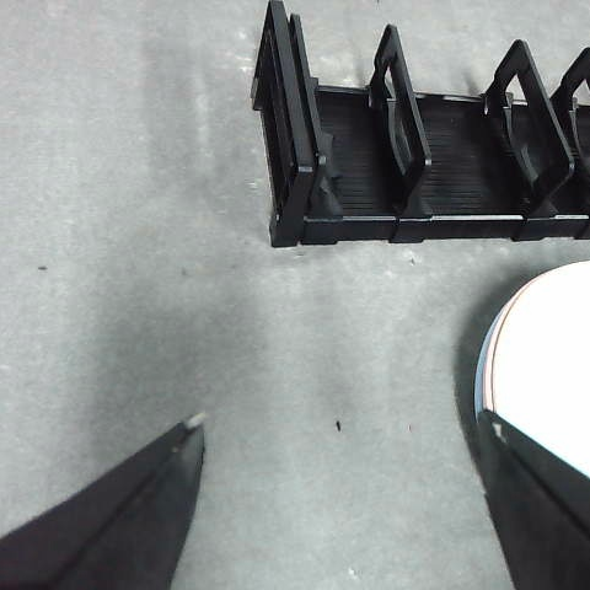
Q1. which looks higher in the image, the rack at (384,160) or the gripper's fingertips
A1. The rack at (384,160).

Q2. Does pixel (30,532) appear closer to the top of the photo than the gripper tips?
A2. No.

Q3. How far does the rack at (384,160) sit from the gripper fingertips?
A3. 11.4 in.

